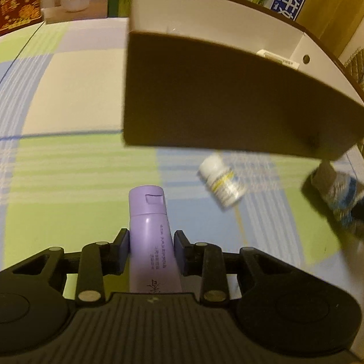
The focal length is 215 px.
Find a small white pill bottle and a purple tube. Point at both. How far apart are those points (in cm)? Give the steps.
Small white pill bottle: pixel (222, 184), depth ≈ 18.3 cm
Purple tube: pixel (149, 230), depth ≈ 13.8 cm
Offset in the image plane ≈ 7.1 cm
Depth offset = 18.3 − 13.8 = 4.5 cm
Total distance = √(offset in the image plane² + depth offset²) = √(7.1² + 4.5²) = 8.4 cm
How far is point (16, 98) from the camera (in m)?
0.223
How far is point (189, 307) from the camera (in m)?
0.055
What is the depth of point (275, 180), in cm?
22.3
